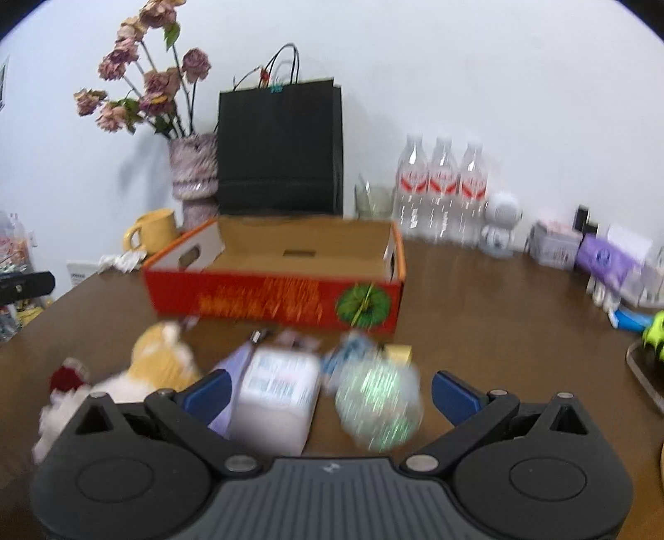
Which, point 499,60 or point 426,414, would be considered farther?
point 499,60

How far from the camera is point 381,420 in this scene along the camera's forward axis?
0.677 ft

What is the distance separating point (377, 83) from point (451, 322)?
51.1 cm

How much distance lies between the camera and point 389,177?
630mm

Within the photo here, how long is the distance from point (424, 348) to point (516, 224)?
1.379ft

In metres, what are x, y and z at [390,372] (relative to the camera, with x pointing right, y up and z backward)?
(0.041, -0.052, -0.212)

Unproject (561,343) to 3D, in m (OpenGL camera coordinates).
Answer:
(0.301, -0.058, -0.322)

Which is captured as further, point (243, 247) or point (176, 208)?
point (176, 208)

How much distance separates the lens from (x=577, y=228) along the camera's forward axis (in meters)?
0.545

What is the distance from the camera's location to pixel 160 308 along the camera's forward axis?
0.374 metres

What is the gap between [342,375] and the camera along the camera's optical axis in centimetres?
22.8

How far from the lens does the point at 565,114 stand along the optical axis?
1.452ft

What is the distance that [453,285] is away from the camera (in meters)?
0.461

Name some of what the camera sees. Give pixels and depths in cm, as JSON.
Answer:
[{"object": "white rectangular packet", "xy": [277, 398], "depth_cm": 21.0}, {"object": "red-and-orange cardboard box", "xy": [274, 286], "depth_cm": 32.8}]

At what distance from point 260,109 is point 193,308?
410mm

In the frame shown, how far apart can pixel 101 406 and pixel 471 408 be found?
4.71 inches

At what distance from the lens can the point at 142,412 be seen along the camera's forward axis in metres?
0.074

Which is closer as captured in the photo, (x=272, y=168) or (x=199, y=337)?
(x=199, y=337)
